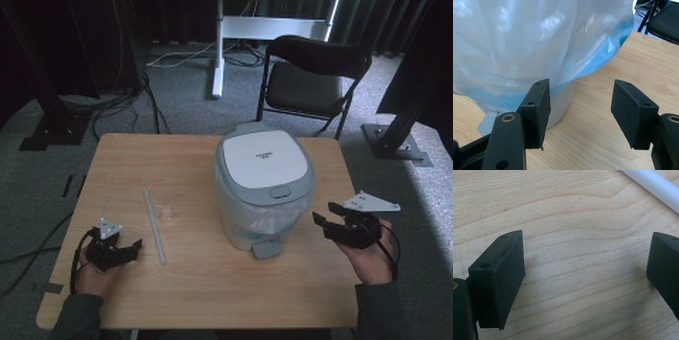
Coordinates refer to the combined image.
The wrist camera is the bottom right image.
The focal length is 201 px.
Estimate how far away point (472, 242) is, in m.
0.11
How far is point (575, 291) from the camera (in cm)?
9.9
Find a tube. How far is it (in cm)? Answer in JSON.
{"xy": [677, 199], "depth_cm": 11.9}
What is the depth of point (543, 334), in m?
0.09
